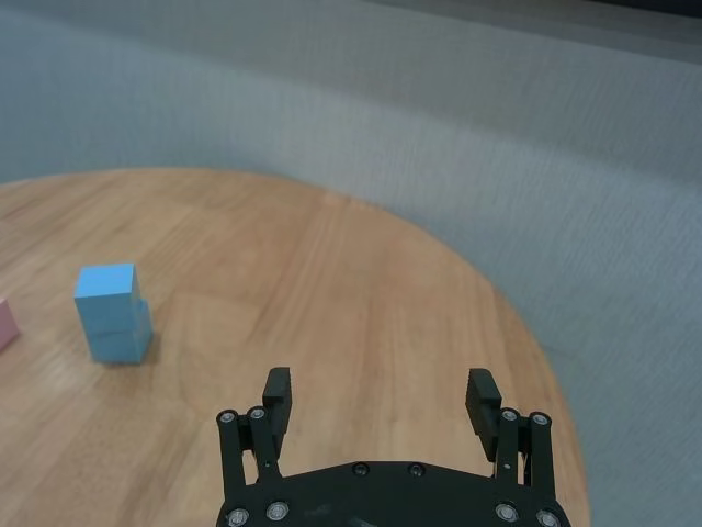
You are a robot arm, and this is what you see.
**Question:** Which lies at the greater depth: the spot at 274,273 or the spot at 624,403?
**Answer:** the spot at 624,403

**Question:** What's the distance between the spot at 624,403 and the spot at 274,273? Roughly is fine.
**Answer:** 0.45 meters

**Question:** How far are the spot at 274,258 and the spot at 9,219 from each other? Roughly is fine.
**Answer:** 0.25 meters

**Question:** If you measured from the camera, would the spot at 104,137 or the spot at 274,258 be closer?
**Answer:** the spot at 274,258

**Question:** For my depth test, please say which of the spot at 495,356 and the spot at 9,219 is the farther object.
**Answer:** the spot at 9,219

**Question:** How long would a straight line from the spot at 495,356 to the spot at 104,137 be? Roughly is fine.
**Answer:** 0.64 meters

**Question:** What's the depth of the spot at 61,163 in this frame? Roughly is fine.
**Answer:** 0.72 meters

